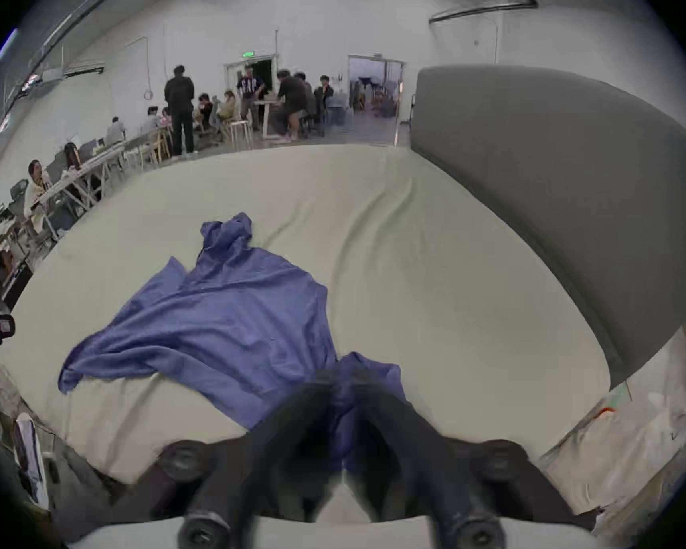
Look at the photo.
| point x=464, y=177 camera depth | 76.1 centimeters |
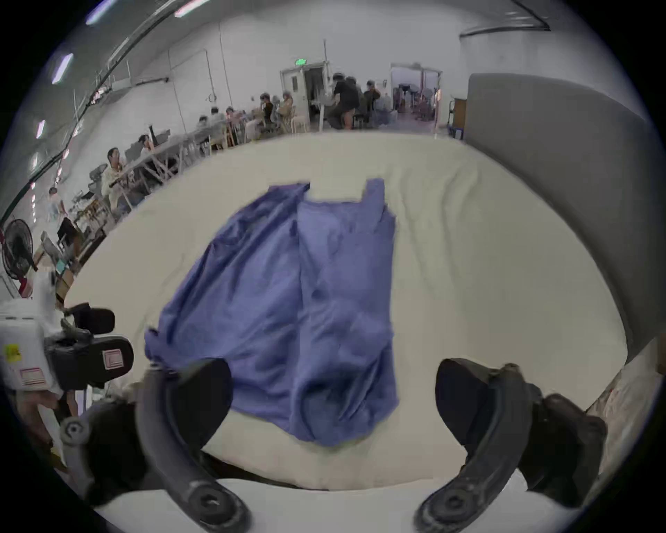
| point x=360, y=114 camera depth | 312.0 centimeters |
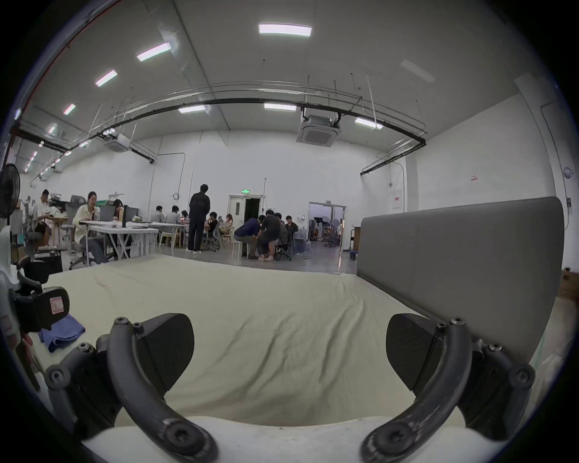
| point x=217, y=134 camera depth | 690.3 centimeters |
